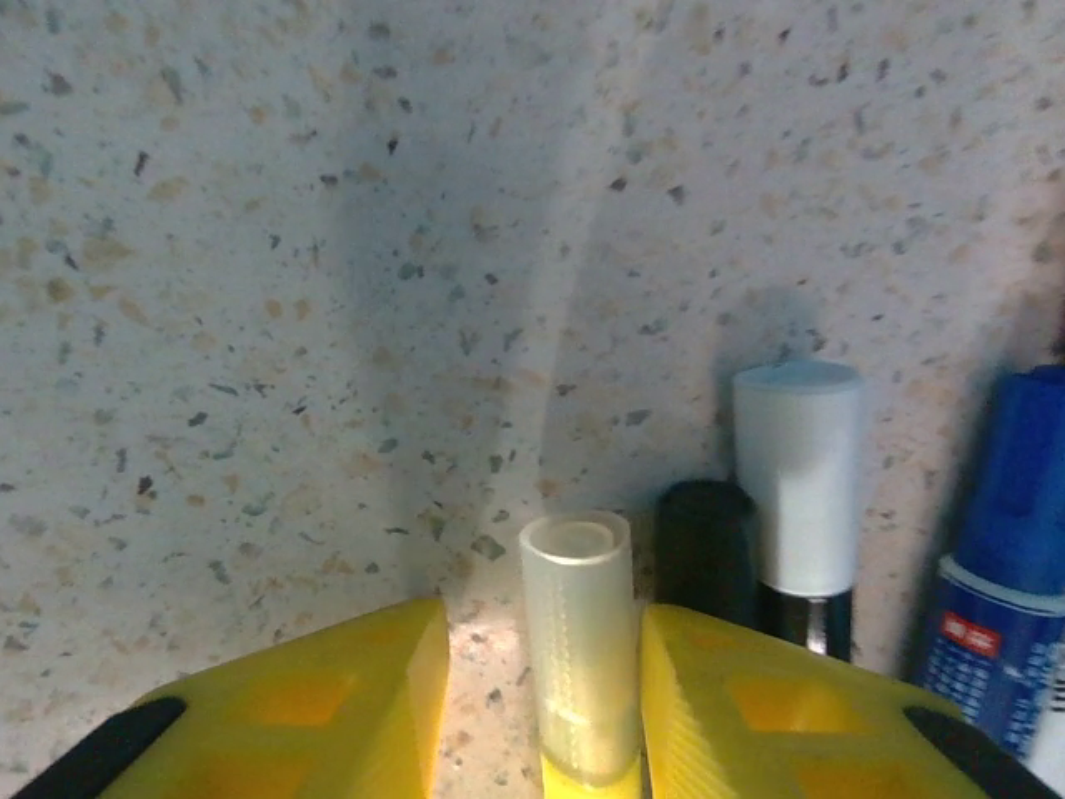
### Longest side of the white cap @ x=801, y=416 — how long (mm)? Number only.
33

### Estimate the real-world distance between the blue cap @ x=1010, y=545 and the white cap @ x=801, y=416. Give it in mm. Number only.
47

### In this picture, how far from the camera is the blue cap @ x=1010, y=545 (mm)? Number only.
100

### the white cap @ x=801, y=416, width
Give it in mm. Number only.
16

